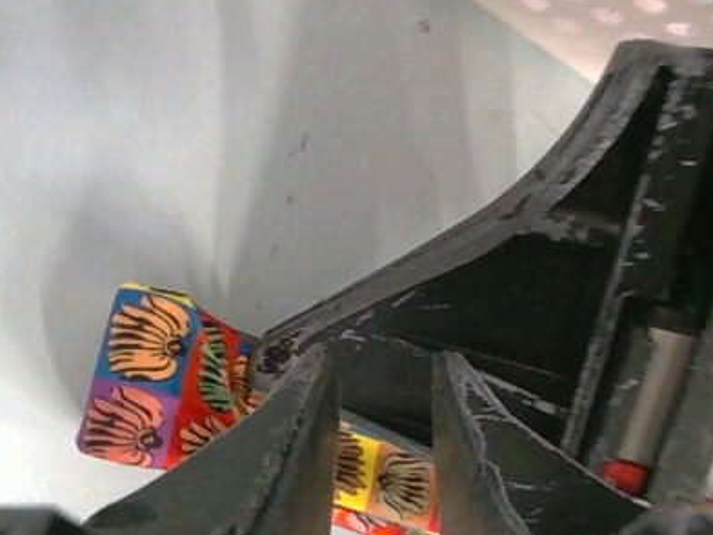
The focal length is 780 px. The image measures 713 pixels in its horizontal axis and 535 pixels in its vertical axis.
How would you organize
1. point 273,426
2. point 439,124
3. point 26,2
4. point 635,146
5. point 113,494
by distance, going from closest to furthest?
point 113,494, point 273,426, point 635,146, point 26,2, point 439,124

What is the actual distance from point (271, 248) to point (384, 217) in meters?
0.038

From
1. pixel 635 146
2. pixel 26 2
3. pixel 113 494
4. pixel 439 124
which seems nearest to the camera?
pixel 113 494

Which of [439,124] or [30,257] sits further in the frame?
[439,124]

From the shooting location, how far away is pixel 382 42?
232 millimetres

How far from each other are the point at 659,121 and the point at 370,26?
10.9cm

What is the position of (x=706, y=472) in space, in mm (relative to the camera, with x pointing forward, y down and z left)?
(148, 40, -68)

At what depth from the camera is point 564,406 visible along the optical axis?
0.170 m

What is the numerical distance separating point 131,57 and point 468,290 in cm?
9.9

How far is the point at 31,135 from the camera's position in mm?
181

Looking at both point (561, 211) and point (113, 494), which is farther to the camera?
point (561, 211)

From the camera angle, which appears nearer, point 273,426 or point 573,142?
point 273,426

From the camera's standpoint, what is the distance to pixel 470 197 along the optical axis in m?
0.249

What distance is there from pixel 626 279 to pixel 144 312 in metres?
0.100

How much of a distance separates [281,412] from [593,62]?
197 millimetres

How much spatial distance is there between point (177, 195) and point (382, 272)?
0.184 ft

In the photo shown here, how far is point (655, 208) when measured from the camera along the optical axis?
0.147 m

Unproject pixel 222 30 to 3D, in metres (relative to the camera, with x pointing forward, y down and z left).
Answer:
(0.205, -0.062, 0.035)

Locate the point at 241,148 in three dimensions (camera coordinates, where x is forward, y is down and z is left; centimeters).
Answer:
(20.8, -3.1, 3.0)

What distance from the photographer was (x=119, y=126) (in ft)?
0.628

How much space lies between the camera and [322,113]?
221 mm

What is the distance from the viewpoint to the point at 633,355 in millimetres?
148

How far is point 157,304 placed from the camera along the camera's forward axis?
169mm
